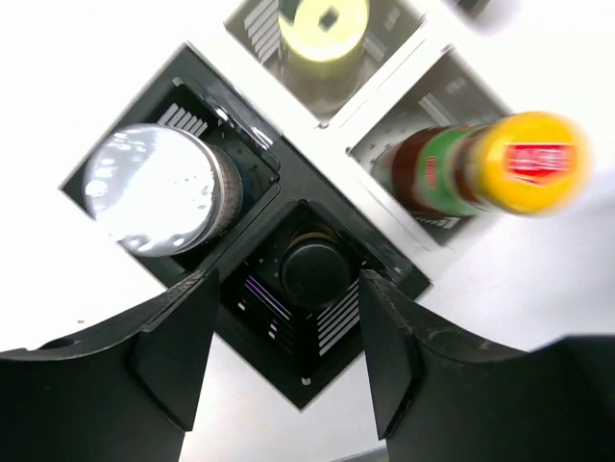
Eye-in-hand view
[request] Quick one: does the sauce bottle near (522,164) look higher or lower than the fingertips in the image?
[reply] higher
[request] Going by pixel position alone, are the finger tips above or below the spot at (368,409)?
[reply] above
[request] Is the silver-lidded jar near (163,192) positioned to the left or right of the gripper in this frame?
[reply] left
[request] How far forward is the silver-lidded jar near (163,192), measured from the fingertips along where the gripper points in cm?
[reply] 3.5
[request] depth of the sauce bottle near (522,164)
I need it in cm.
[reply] 11.6
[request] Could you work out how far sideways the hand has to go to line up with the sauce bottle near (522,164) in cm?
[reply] right: 7.4
